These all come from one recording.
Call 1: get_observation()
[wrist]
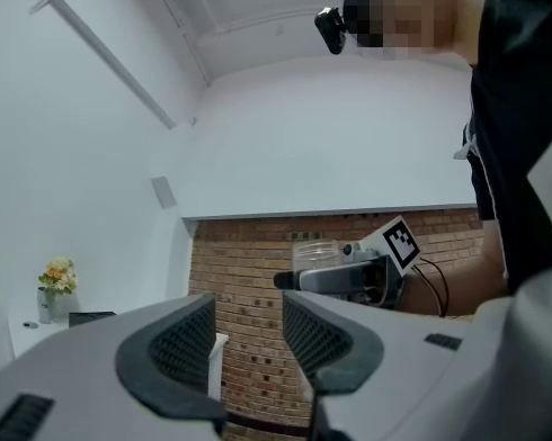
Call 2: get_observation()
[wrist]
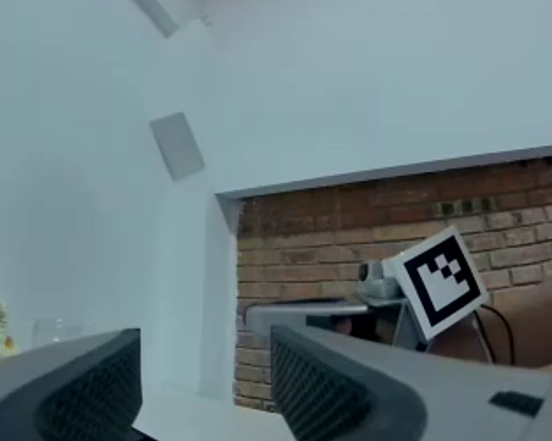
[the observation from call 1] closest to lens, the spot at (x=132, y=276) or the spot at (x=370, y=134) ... The spot at (x=132, y=276)
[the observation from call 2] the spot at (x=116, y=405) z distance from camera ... 2.7 inches
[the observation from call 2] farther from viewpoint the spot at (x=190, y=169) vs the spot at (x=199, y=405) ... The spot at (x=190, y=169)
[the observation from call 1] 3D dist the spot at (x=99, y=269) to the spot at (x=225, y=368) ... 37.0 inches
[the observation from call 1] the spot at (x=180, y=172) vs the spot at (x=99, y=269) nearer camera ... The spot at (x=99, y=269)
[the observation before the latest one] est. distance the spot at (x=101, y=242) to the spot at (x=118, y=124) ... 27.4 inches
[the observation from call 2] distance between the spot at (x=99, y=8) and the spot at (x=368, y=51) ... 36.7 inches
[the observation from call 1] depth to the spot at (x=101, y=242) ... 23.5 inches
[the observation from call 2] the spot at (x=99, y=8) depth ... 22.6 inches
